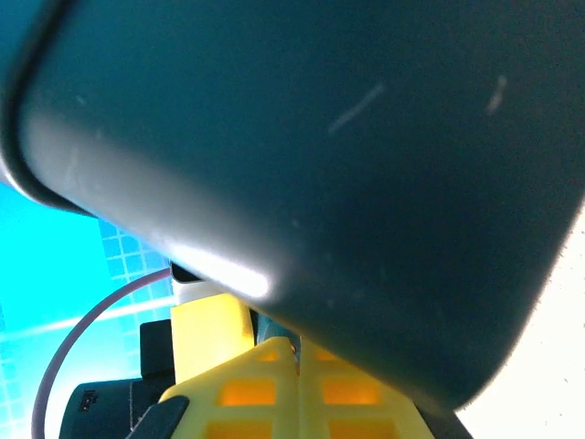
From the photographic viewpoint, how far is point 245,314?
108 millimetres

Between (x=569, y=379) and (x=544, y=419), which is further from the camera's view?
(x=544, y=419)

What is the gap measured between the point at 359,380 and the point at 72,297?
72.7 cm

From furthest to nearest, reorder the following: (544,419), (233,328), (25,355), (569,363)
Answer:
(25,355), (544,419), (569,363), (233,328)

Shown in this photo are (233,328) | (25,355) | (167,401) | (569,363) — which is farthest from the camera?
(25,355)

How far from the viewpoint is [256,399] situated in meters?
0.071

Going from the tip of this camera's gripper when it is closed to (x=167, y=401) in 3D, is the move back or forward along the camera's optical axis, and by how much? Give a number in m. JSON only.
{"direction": "back", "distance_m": 0.031}

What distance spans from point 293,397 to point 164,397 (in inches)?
0.92

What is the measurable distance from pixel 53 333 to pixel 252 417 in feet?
2.460

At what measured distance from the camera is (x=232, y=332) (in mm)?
108

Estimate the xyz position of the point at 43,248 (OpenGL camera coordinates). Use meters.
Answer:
(-0.459, -0.046, -0.649)

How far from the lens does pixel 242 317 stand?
108 millimetres

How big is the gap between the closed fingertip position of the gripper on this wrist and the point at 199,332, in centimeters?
3.7

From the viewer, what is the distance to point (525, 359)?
19.3 cm

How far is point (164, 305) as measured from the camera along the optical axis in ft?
2.224

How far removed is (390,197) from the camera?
0.130ft

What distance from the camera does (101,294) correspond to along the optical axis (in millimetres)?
661

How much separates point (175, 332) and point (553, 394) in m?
0.186

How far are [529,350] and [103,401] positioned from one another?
243 millimetres

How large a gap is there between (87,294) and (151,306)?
11.7 cm

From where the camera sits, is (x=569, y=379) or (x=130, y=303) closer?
(x=569, y=379)

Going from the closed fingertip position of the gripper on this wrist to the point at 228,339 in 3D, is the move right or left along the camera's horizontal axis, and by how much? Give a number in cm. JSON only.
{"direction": "left", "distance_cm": 2.1}

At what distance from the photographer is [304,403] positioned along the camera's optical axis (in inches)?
2.38

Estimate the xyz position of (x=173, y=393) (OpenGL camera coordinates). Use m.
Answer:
(-0.022, -0.031, -0.064)

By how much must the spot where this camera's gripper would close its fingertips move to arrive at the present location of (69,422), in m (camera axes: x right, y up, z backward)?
(-0.129, -0.078, -0.108)

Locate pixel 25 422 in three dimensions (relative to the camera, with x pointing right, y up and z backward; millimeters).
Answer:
(-482, -357, -637)

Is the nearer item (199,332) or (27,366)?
(199,332)
